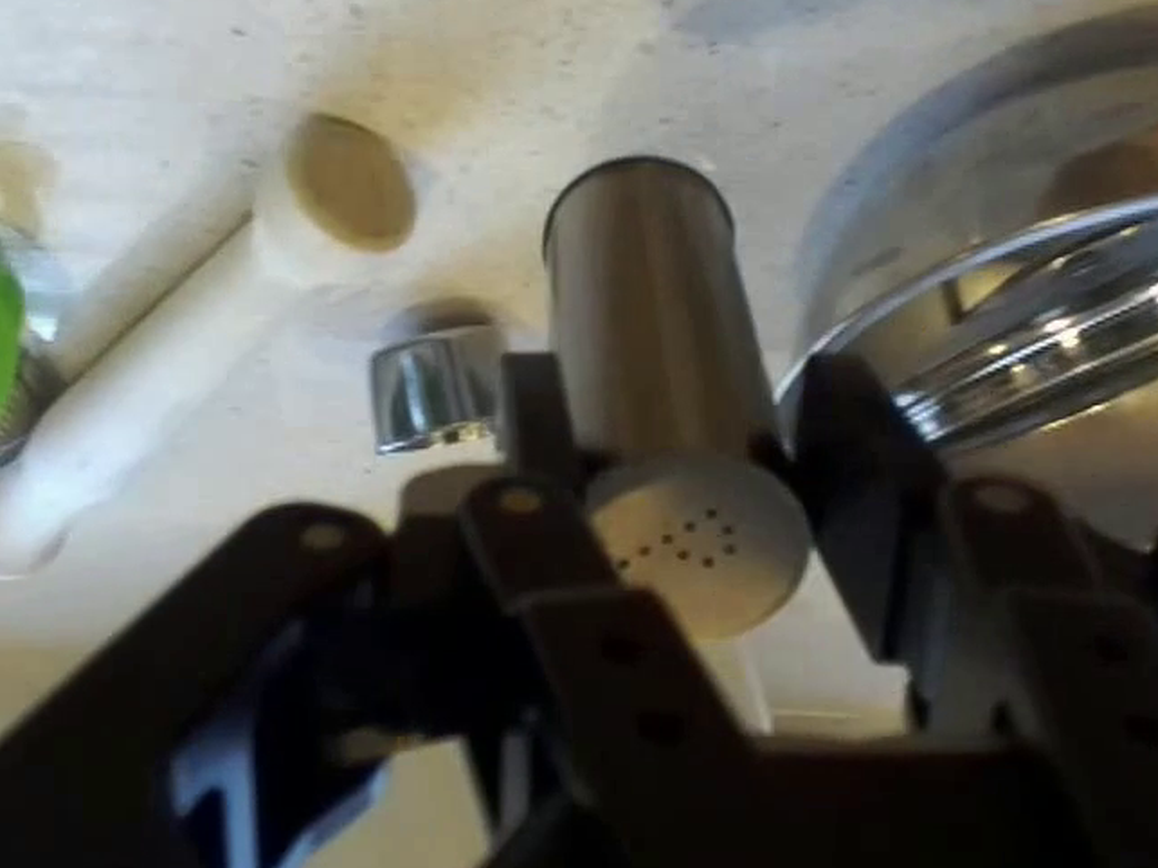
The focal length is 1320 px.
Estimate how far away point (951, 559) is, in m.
0.12
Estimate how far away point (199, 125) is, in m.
0.36
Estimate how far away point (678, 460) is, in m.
0.16
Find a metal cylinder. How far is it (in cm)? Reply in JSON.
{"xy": [649, 301], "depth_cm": 18.0}
